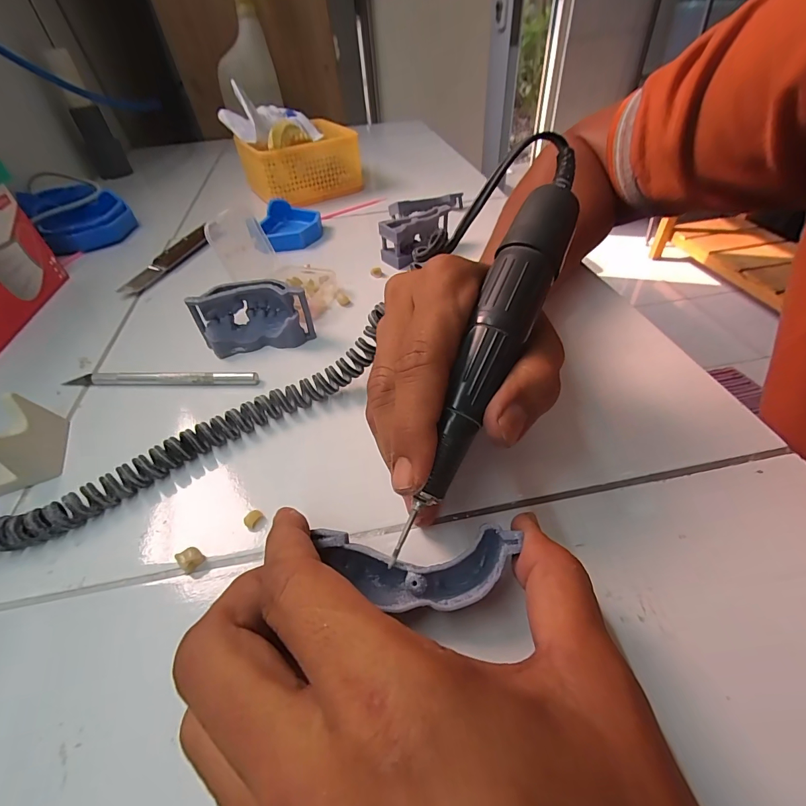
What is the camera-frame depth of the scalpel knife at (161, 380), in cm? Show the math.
Opposite edges: (71, 379), (259, 378)
Actual size across the line of sight ≈ 12.7 cm
Apparent size = √((259 - 71)² + (379 - 378)²) = 188 px
Focal length ≈ 390 px
Distance from the camera = focal length × actual size / apparent size = 390 × 12.7 / 188 = 26.3 cm
